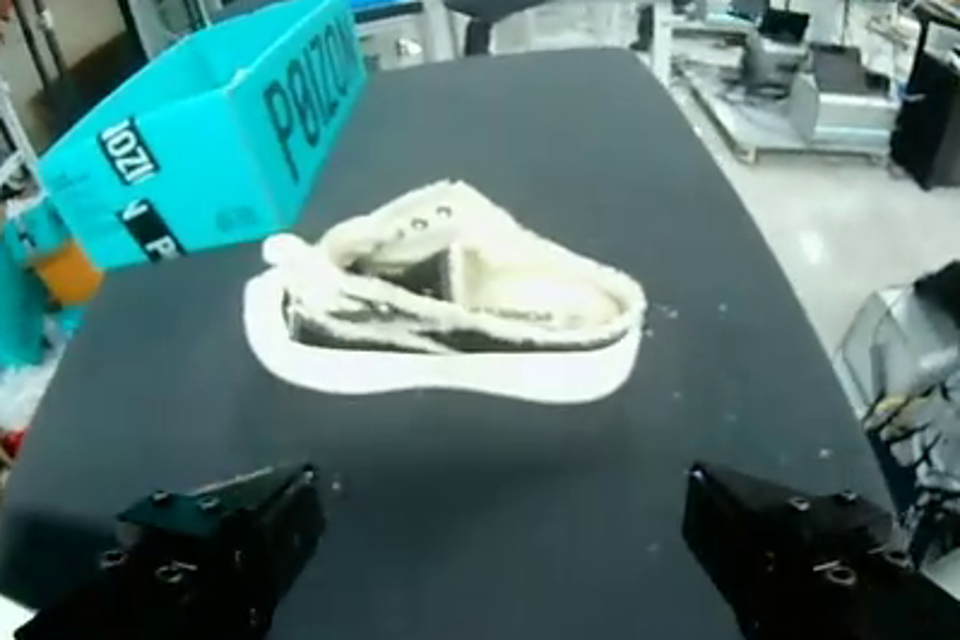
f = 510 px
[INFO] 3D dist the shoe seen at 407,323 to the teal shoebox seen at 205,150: 0.262 m
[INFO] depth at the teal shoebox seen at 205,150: 0.377 m
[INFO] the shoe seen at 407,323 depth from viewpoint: 0.291 m
